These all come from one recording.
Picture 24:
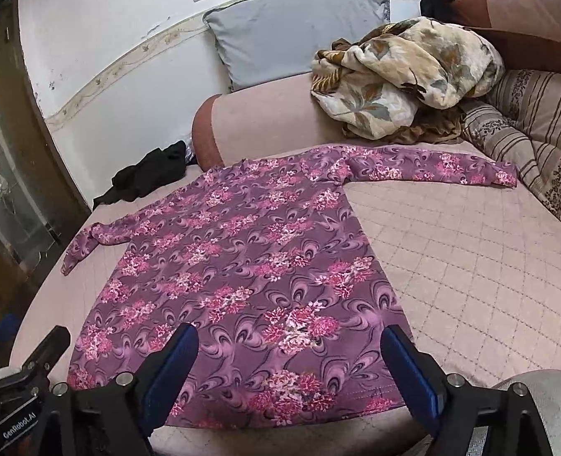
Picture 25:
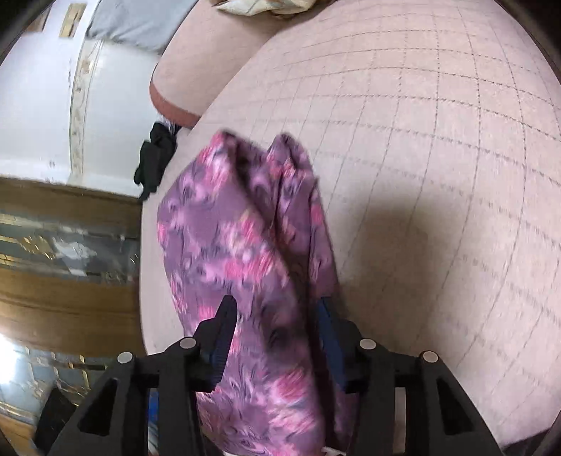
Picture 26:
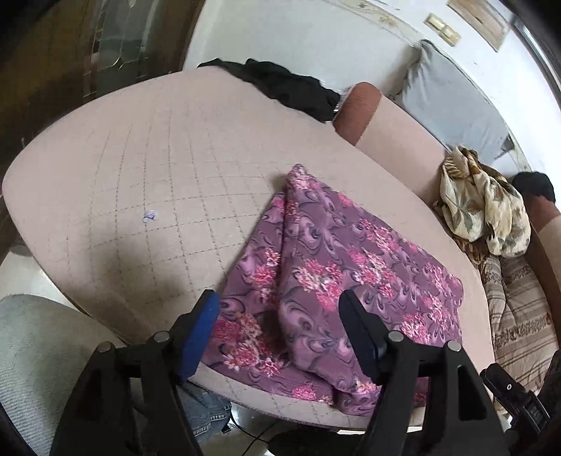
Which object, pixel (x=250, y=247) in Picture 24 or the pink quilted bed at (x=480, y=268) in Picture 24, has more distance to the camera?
I think pixel (x=250, y=247) in Picture 24.
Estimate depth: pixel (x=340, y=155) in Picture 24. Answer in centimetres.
The depth is 52 centimetres.
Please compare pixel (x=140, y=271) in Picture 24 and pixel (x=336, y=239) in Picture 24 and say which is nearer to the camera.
Pixel (x=336, y=239) in Picture 24, it seems.
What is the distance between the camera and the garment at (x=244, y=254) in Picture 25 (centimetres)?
Somewhere near 14 centimetres.
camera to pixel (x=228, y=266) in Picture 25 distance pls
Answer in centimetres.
The depth is 14 centimetres.
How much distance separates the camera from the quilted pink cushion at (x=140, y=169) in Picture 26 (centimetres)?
Its depth is about 22 centimetres.
